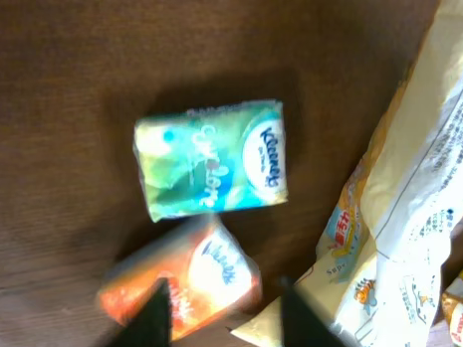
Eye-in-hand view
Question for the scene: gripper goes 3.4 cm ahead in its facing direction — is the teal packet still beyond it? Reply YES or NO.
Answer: YES
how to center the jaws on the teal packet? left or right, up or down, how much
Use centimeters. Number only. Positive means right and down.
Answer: (-0.9, -1.5)
